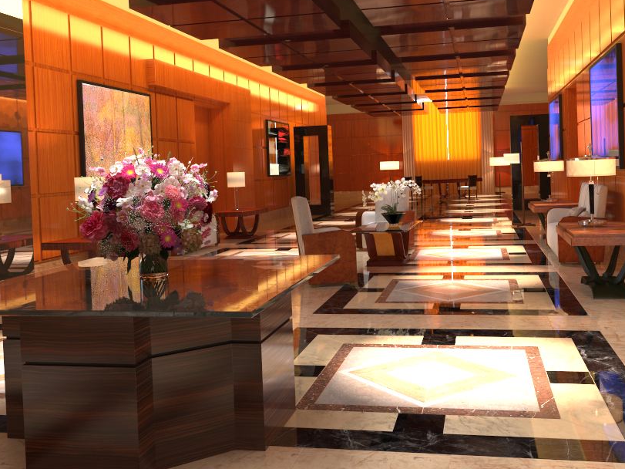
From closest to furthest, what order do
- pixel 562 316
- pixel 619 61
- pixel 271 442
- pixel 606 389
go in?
pixel 271 442, pixel 606 389, pixel 562 316, pixel 619 61

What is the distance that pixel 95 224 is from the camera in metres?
3.28

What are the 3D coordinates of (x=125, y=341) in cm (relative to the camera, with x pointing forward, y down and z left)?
(282, 43, 75)

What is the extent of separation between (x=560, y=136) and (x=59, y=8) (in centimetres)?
945

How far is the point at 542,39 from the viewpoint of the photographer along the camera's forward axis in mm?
15903

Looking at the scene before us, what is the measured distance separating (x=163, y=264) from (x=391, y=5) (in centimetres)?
601

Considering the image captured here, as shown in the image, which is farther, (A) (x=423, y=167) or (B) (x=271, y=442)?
(A) (x=423, y=167)

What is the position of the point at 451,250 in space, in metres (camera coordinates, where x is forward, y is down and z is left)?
(10.03, 0.23, -2.05)

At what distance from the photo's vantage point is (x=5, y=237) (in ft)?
25.5

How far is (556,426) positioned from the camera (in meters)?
3.27

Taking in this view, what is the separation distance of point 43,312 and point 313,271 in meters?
1.27

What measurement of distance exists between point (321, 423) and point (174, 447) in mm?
760

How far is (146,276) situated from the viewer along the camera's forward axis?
136 inches

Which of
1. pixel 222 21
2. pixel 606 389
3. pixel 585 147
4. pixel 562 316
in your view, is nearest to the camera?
pixel 606 389

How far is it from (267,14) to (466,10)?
261 centimetres

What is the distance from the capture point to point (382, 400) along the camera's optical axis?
3.74m

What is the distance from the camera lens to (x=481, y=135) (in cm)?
2882

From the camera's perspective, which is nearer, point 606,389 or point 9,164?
point 606,389

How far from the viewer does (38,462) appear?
297 cm

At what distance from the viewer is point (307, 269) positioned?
3.52 m

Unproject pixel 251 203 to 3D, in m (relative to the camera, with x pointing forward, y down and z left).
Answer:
(15.62, -0.72, 1.38)

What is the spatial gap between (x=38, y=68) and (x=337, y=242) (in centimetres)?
435
